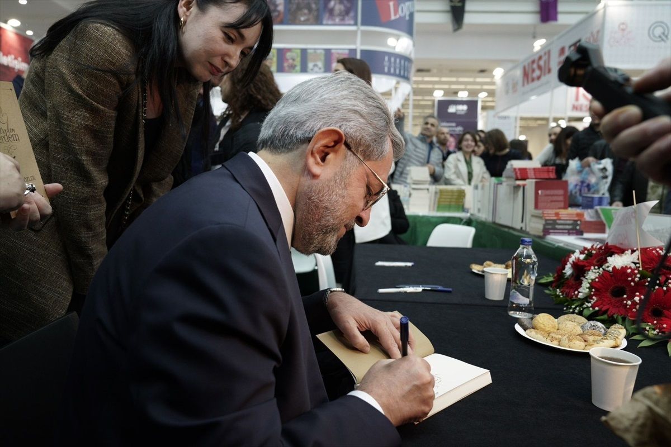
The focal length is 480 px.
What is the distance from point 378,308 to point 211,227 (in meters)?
0.96

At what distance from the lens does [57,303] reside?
4.62ft

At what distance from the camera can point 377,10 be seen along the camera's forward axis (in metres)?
7.00

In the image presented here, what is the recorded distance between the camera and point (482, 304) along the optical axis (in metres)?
1.62

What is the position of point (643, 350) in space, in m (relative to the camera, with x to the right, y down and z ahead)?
(0.77, 0.32, 1.21)

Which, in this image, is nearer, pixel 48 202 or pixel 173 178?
pixel 48 202

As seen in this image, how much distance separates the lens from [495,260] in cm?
244

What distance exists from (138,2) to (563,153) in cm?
504

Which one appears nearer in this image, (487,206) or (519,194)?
(519,194)

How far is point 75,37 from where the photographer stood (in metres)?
1.32

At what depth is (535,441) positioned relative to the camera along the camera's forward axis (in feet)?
2.56

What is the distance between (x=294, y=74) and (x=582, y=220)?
5.02m

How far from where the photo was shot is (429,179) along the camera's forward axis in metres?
4.70

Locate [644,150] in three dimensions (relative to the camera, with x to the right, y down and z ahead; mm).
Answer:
(304, -72, 474)

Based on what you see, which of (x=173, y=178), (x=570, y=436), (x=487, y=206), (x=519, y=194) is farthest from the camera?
(x=487, y=206)

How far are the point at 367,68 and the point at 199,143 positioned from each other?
1152mm

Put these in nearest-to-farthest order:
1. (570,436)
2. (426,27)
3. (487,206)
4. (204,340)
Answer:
1. (204,340)
2. (570,436)
3. (487,206)
4. (426,27)

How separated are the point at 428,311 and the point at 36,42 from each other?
146cm

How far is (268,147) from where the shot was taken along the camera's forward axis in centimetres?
100

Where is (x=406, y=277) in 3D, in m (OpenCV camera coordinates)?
(0.30, 0.23, 2.06)

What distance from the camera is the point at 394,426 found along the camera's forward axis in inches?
29.8

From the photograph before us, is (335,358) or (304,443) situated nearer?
(304,443)

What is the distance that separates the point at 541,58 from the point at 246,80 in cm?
565
